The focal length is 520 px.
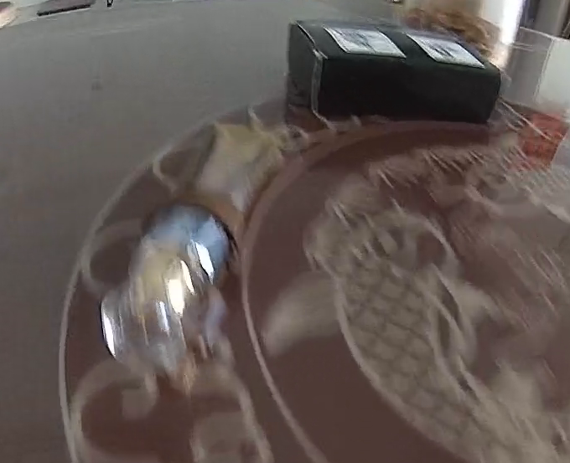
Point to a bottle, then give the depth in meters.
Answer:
(168,287), 0.134 meters

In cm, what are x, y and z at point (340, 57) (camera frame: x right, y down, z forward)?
(2.8, -8.5, 24.0)

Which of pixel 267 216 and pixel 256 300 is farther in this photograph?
pixel 267 216

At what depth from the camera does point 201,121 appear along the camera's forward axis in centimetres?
24.7

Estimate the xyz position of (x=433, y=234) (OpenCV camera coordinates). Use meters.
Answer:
(0.057, -0.001, 0.196)

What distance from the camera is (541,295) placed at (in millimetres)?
178

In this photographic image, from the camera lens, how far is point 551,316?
17.1cm

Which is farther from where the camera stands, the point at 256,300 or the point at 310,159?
the point at 310,159

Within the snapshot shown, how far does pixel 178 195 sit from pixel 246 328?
0.071m

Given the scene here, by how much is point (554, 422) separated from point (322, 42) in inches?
7.81

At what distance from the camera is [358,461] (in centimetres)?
12.3

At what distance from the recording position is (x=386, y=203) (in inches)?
8.15

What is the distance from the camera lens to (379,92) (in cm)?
25.3

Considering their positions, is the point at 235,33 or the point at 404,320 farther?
the point at 235,33

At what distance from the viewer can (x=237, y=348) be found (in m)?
0.146

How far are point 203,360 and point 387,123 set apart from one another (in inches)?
6.67

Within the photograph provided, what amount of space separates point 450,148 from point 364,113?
0.046m

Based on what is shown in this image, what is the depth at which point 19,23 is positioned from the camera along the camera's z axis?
40.1 centimetres
